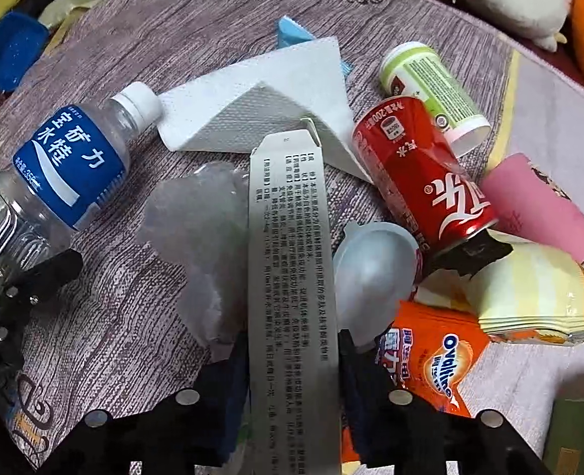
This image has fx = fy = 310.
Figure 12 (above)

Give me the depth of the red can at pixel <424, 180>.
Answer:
149 millimetres
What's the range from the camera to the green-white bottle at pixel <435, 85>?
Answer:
181 millimetres
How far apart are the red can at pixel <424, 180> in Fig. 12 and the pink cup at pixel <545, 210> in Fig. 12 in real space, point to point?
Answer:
79 millimetres
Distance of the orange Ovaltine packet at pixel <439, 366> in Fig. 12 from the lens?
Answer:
120 millimetres
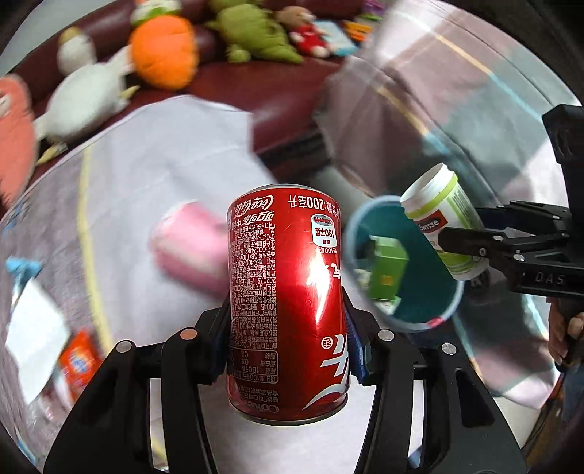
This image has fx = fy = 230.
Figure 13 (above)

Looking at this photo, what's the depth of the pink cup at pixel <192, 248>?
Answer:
157 millimetres
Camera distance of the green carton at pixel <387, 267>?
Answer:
372 millimetres
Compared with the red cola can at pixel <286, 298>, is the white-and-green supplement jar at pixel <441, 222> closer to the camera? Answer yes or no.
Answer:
no
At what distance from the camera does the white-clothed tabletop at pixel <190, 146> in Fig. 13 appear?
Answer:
292 millimetres
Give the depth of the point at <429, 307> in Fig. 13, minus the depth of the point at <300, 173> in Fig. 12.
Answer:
218 millimetres
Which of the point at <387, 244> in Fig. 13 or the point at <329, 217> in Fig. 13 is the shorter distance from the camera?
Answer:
the point at <329, 217> in Fig. 13
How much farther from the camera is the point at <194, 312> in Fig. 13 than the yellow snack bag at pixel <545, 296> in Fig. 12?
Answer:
116 millimetres
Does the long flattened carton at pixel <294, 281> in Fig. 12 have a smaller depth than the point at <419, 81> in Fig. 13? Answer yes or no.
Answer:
yes
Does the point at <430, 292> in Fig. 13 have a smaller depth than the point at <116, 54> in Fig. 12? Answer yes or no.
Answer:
no
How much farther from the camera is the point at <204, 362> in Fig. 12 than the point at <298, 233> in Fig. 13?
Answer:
80 millimetres
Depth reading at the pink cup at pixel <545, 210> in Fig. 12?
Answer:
134 millimetres
